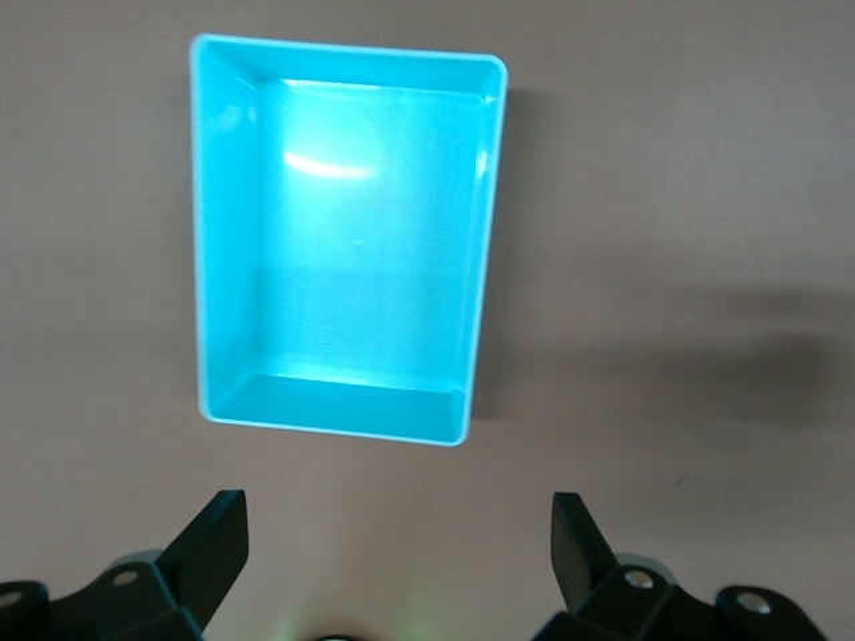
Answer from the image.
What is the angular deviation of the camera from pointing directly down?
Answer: 14°
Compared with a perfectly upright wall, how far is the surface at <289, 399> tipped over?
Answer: 3°
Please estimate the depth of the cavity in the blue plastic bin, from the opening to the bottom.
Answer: 97 mm
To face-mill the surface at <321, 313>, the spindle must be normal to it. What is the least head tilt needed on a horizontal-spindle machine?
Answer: 89°
